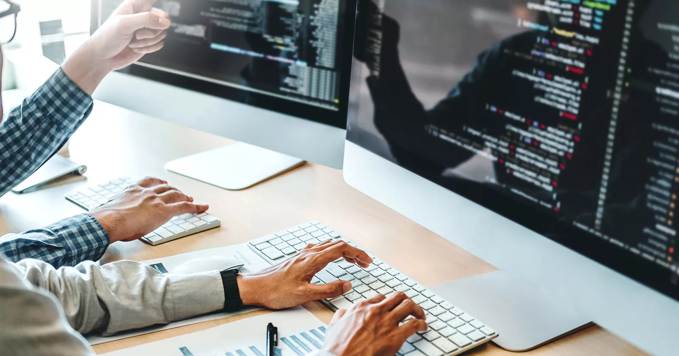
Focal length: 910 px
**Determine the physical width of the shirt cuff @ column 62, row 101.**
8.7 centimetres.

**Who's farther from the camera here, the shirt cuff @ column 62, row 101 or the white mouse @ column 208, row 264?**
The shirt cuff.

**What's the distance from my viewpoint to the monitor stand @ column 513, row 310?**
108.6 centimetres.

